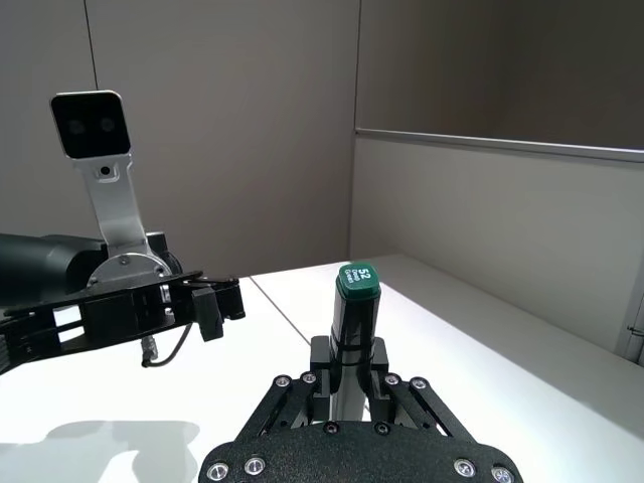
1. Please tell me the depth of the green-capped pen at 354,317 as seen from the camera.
In camera coordinates, the green-capped pen at 354,317 has a depth of 0.14 meters.
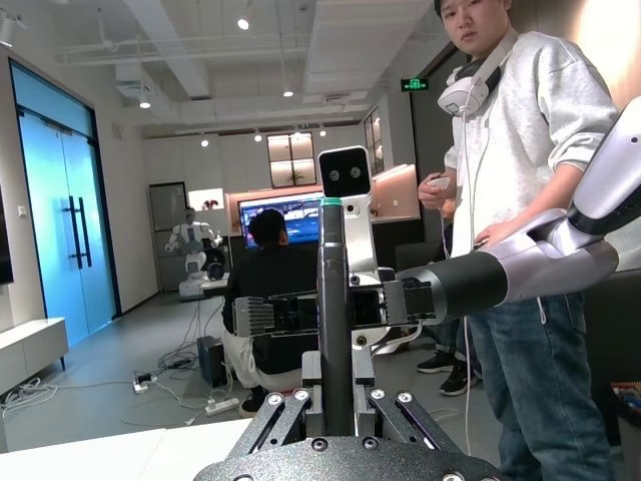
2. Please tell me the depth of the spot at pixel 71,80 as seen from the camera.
In camera coordinates, the spot at pixel 71,80 has a depth of 4.40 meters.
